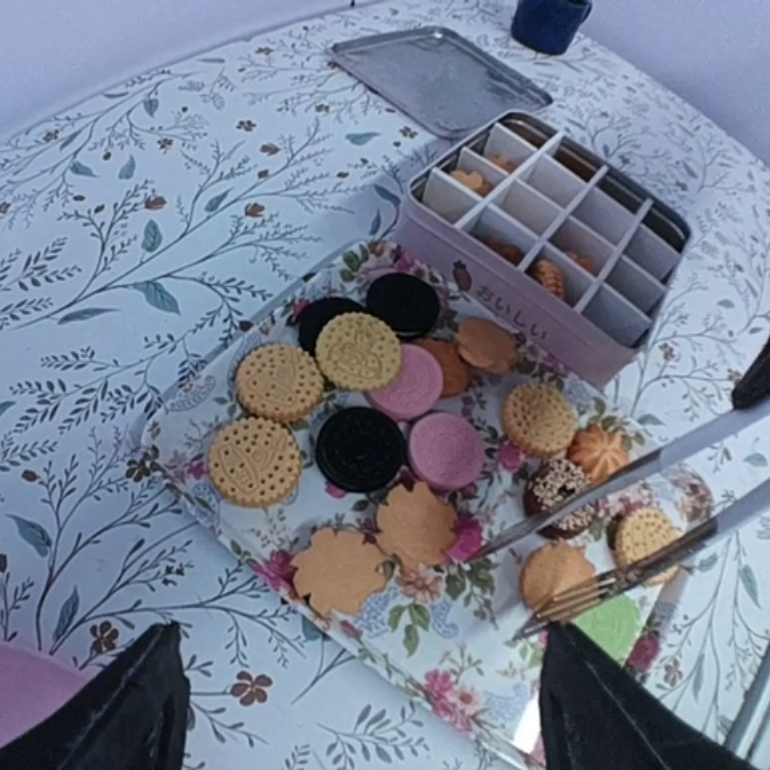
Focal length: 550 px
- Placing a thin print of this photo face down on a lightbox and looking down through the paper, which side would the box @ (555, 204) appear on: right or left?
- left
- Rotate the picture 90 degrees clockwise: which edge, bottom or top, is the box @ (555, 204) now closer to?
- bottom
